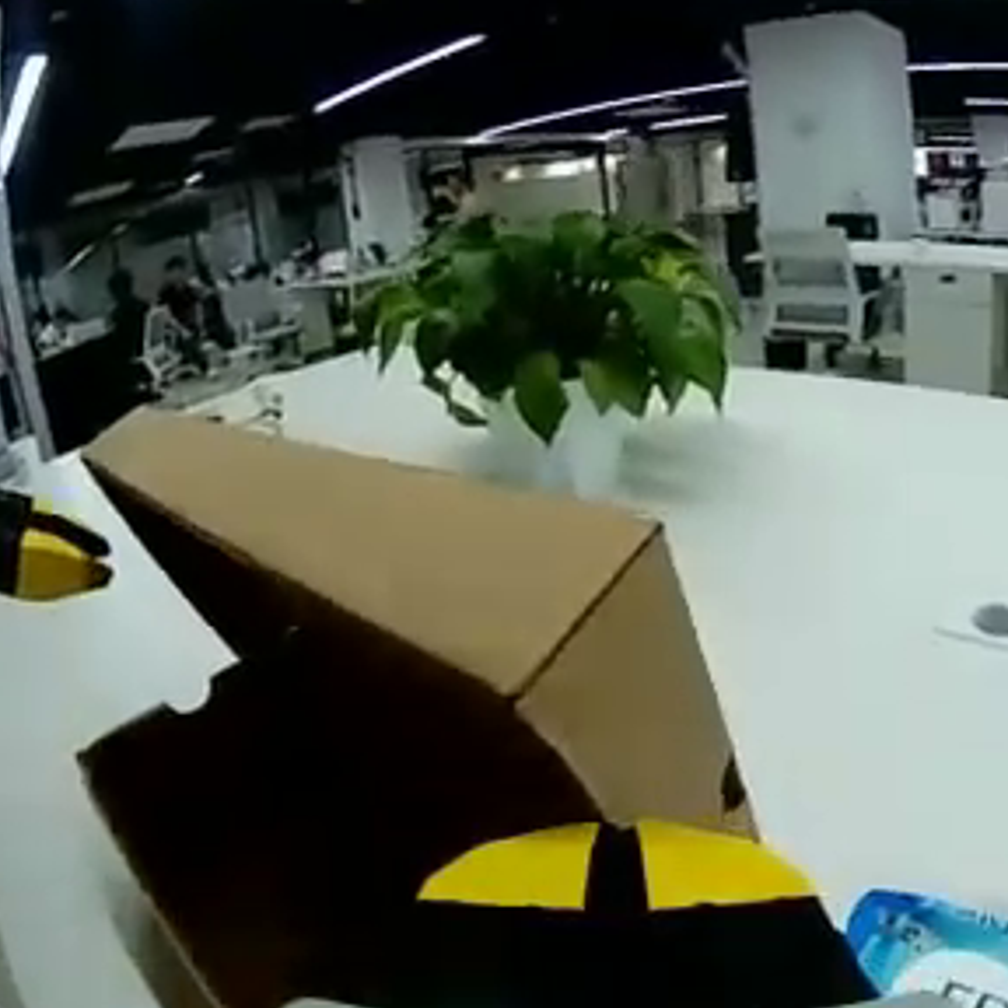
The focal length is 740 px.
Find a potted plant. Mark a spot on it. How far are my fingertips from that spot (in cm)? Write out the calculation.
Where the fingertips would meet: pixel (676, 803), depth ≈ 12.8 cm
Potted plant: pixel (547, 330), depth ≈ 64.6 cm
Forward = object depth - fingertip depth = 64.6 - 12.8 = 51.8 cm
Right of the fingertips ≈ -7.2 cm
Down from the fingertips ≈ -20.9 cm
Straight-line distance = √(forward² + right² + down²) = √(51.8² + (-7.2)² + (-20.9)²) = 56.3 cm
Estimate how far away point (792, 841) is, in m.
0.33
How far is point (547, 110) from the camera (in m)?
5.68
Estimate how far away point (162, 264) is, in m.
5.40
